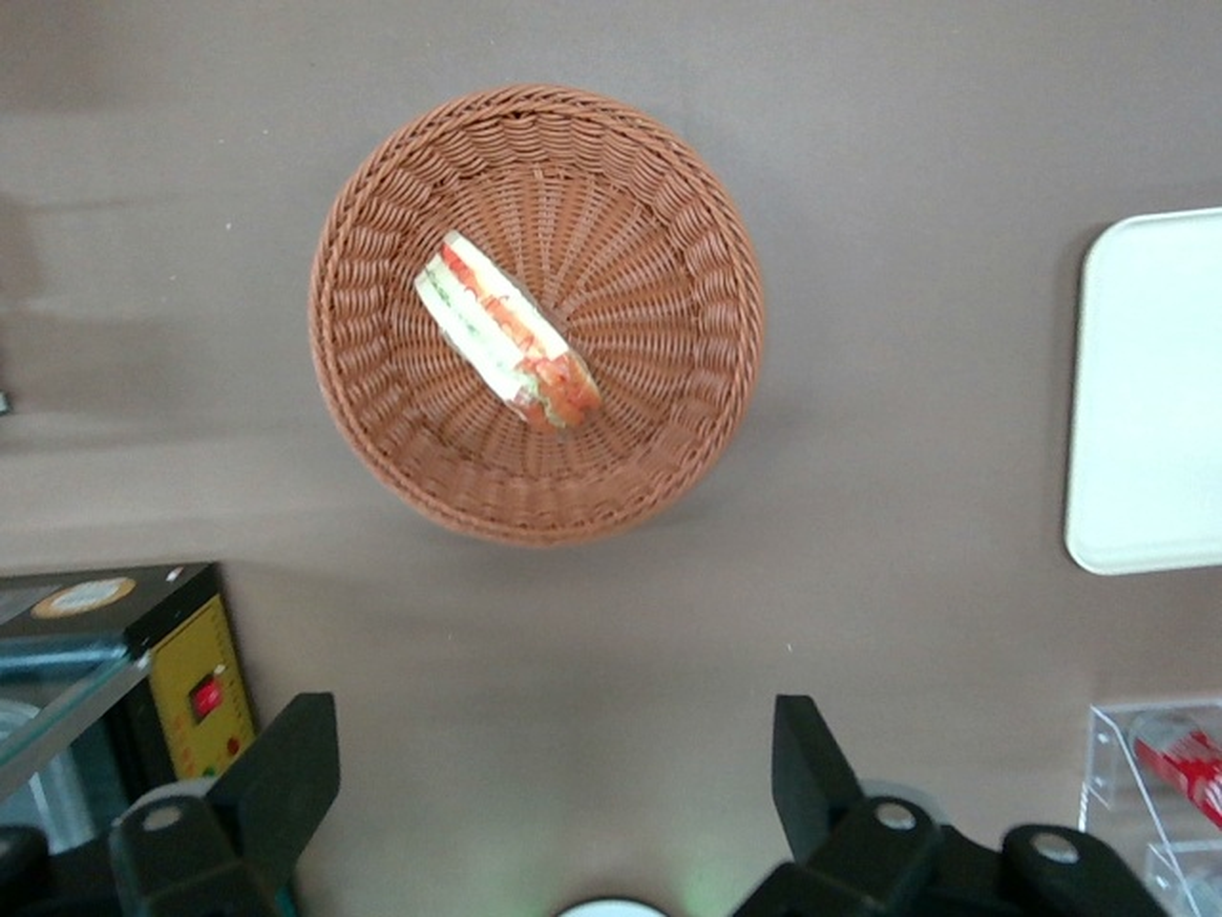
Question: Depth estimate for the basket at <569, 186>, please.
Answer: Somewhere near 502 millimetres.

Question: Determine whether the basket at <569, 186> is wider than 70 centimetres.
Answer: no

